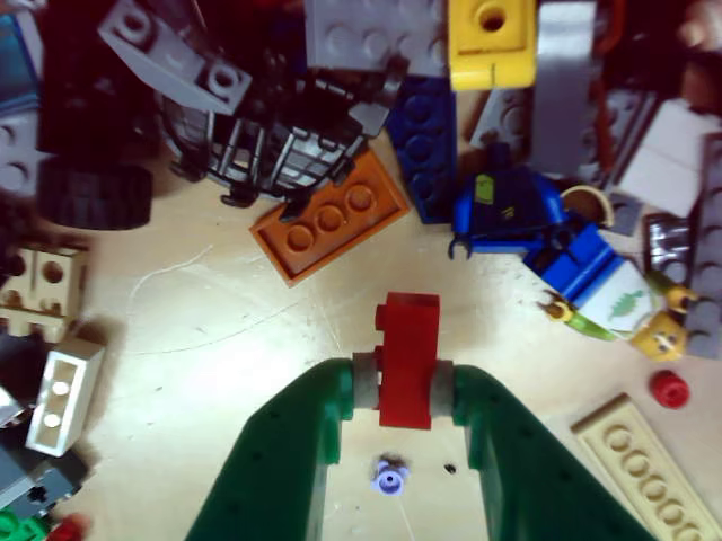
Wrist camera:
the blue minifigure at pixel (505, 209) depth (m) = 0.133
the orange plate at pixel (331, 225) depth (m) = 0.146
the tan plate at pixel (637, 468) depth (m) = 0.167
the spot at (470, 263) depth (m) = 0.153
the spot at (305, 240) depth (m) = 0.147
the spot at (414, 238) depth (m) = 0.151
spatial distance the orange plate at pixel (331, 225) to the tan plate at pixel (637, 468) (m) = 0.166
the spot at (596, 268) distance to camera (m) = 0.136
